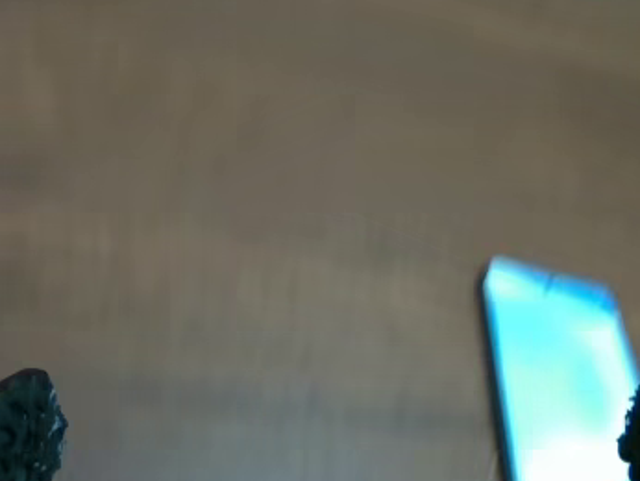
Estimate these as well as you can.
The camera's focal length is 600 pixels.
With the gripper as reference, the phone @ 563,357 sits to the right.
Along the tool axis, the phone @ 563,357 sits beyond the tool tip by 14.3 centimeters.
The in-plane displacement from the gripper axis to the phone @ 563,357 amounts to 9.5 centimeters to the right and 11.7 centimeters down.
